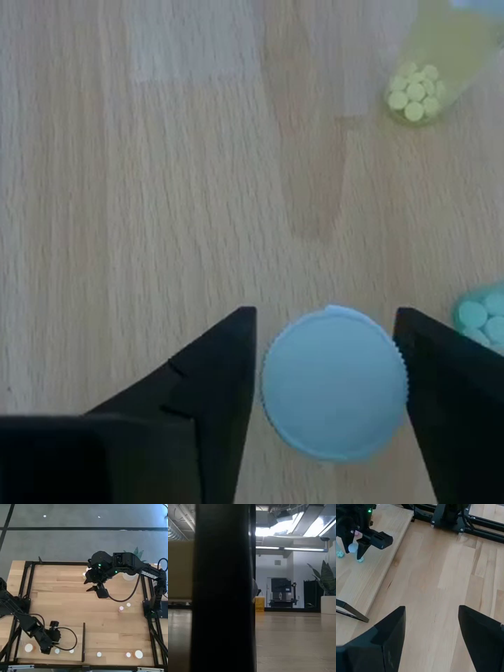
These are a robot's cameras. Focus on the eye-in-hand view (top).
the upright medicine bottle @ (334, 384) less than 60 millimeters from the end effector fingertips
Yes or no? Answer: Yes.
